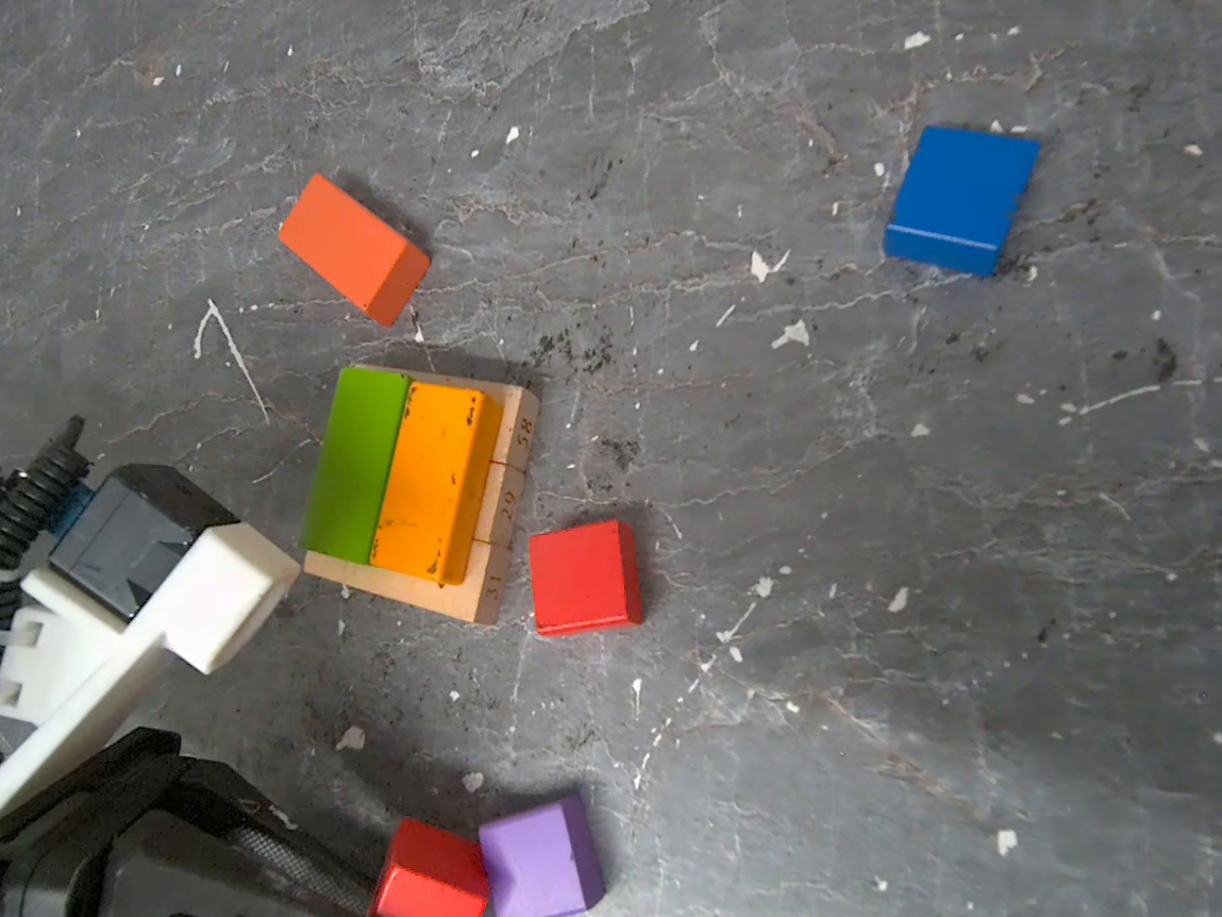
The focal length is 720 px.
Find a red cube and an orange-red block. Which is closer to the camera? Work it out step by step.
Red cube: at (584, 577), depth ≈ 21.7 cm
Orange-red block: at (355, 245), depth ≈ 26.9 cm
Compare the depths: 21.7 < 26.9
Closer to the camera: red cube
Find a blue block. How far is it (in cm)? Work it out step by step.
Location: (961, 199)
Opposite edges: (904, 177), (1014, 215)
Apparent size = sqrt((1014 - 904)^2 + (215 - 177)^2) = 116 px
Actual size ≈ 3.0 cm
Depth = focal length * actual size / apparent size = 720 * 3.0 / 116 = 18.6 cm
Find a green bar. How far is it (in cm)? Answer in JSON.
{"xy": [355, 460], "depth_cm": 23.7}
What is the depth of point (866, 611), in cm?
20.0
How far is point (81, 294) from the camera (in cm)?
35.3
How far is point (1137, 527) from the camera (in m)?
0.179
